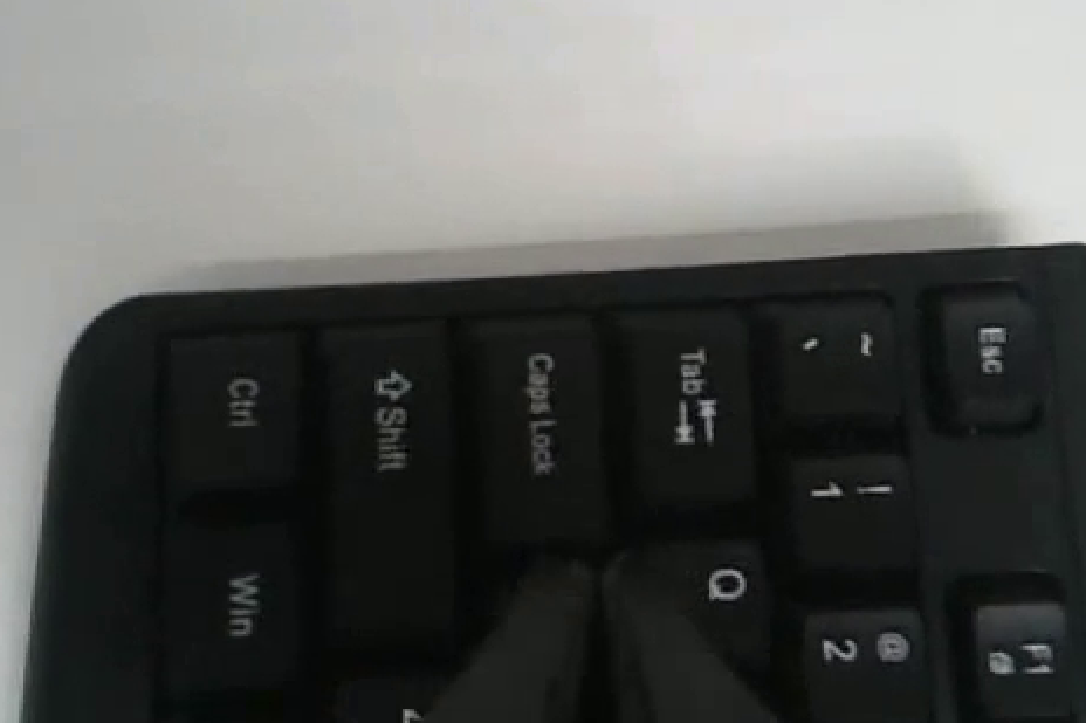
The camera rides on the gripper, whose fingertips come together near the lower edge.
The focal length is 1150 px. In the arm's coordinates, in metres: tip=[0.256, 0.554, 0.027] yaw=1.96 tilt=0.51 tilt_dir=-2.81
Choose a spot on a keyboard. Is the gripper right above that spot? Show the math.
Keyboard: pixel (305, 480)
Where the gripper would land: (578, 671)
Error right in the image ≈ -0.035 m
Error up in the image ≈ 0.024 m
Image right, in the arm's axes = (cos(yaw), sin(yaw)) = (cos(1.96), sin(1.96)) = (-0.379, 0.925)
Image up, in the arm's axes = (-sin(yaw), cos(yaw)) = (-0.925, -0.379)
Move = error right * image right + error up * image up = -0.035 * (-0.379, 0.925) + 0.024 * (-0.925, -0.379) = (-0.009, -0.041) m
Goal = tip + move = (0.256, 0.554) + (-0.009, -0.041) = (0.247, 0.513) m
Distance to move = sqrt((-0.009)^2 + (-0.041)^2) = 0.042 m
Lined up (within 0.02 m)? 0.042 >= 0.02, so no
